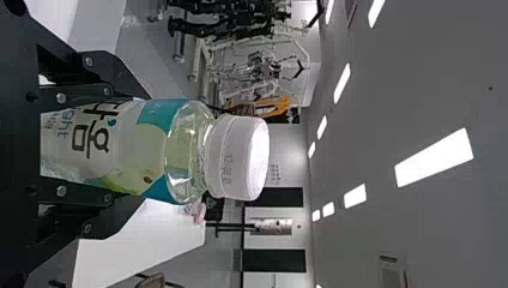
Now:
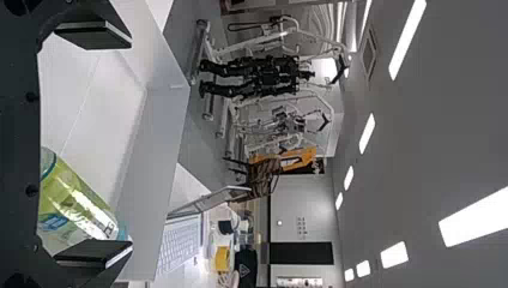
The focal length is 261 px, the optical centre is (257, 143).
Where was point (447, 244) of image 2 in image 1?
[399, 184]
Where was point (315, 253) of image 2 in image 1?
[287, 197]
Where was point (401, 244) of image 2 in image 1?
[362, 186]
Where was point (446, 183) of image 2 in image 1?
[406, 130]
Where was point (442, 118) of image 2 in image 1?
[411, 68]
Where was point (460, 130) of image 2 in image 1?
[425, 80]
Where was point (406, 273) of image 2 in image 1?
[364, 210]
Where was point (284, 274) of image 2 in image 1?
[257, 215]
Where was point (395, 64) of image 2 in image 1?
[375, 10]
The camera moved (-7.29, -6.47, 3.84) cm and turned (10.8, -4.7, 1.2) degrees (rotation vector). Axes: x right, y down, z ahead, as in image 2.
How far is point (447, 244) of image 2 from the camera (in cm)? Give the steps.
In image 1: (399, 184)
Lens distortion: small
Without the rotation = (399, 184) rotated by (-10.8, 4.7, -1.2) degrees = (438, 237)
Parallax in x = 438 - 447 = -9 px, too small to triangulate
Depth by eye ≈ 276.3 cm
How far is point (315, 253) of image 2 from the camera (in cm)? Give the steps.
In image 1: (287, 197)
Lens distortion: small
Without the rotation = (287, 197) rotated by (-10.8, 4.7, -1.2) degrees = (313, 251)
Parallax in x = 313 - 315 = -2 px, too small to triangulate
Depth by eye ≈ 767.4 cm
